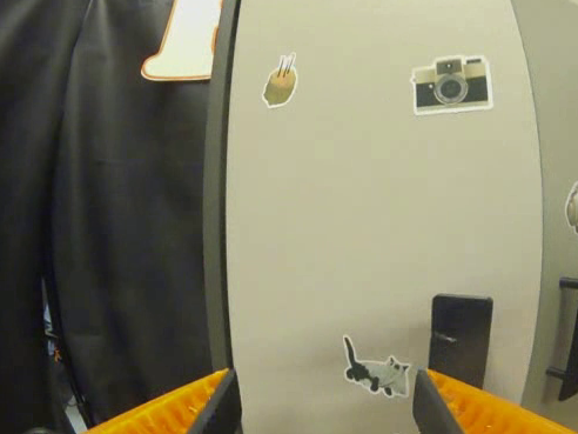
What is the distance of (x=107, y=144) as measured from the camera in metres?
0.660

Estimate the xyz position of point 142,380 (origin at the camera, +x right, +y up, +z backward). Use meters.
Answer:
(-0.311, -0.379, -0.669)

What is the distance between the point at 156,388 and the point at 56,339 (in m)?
0.234

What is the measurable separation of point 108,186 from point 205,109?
0.812 feet

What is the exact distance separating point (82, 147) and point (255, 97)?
51.3cm

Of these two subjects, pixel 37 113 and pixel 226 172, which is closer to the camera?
pixel 226 172

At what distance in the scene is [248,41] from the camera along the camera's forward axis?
12.16 inches

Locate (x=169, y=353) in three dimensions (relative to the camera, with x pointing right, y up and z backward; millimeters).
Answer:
(-243, -305, -678)

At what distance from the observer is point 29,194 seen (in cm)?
54.0

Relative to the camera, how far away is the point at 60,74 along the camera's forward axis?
0.594 meters

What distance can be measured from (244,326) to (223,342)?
0.105 ft

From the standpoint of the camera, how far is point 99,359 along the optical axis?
2.086 feet

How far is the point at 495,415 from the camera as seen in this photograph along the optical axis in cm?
9.5

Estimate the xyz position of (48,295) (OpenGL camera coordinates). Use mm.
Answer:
(-469, -171, -604)

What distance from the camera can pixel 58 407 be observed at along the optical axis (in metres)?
0.546

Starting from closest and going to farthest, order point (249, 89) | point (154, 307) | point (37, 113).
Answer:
point (249, 89), point (37, 113), point (154, 307)

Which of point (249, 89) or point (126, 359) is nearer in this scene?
point (249, 89)

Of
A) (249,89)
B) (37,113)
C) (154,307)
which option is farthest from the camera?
(154,307)

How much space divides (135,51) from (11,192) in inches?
15.76

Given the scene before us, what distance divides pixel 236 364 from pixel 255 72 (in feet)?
0.942

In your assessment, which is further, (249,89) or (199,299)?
(199,299)

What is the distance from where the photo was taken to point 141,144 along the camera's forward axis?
0.669 metres

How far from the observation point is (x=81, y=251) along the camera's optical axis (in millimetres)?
638
